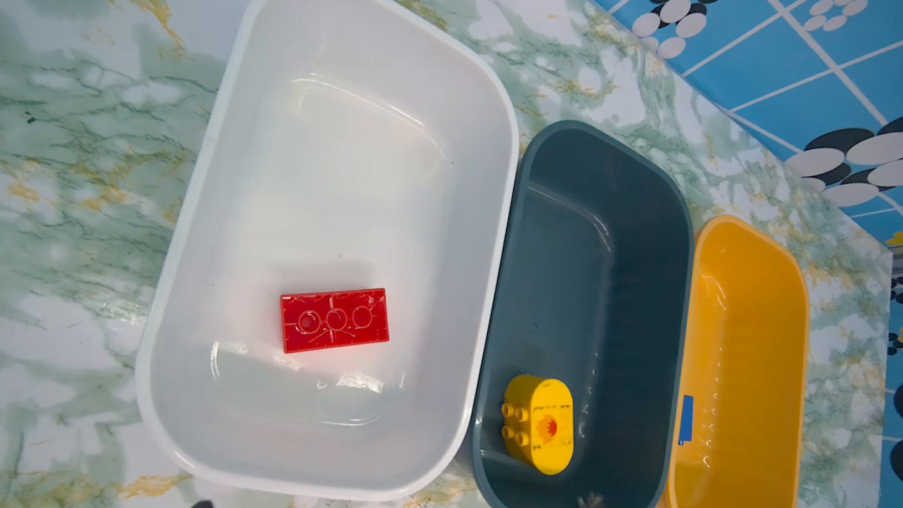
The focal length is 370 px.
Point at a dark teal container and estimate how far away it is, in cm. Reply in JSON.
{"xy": [590, 304], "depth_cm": 32.7}
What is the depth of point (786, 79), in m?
0.402
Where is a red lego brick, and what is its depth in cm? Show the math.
Pixel: (338, 318)
Edge pixels: (282, 324), (386, 315)
Span in pixels = √((386 - 282)² + (324 - 315)²) = 104 px
Physical span ≈ 6.3 cm
Distance from the camera = focal length × physical span / span in pixels = 370 × 6.3 / 104 = 22.4 cm
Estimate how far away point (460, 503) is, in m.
0.277
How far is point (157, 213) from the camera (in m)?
0.217
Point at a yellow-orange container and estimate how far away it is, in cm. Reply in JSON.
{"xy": [730, 493], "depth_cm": 34.6}
